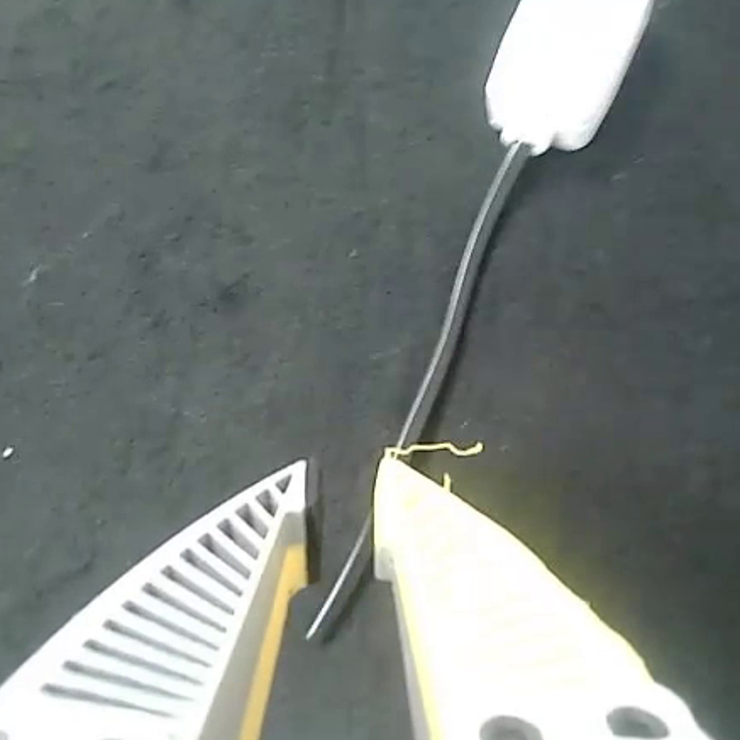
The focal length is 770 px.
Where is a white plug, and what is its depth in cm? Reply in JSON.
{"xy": [578, 22], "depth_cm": 19.6}
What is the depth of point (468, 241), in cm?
20.2
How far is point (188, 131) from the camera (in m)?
0.227
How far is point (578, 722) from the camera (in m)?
0.074
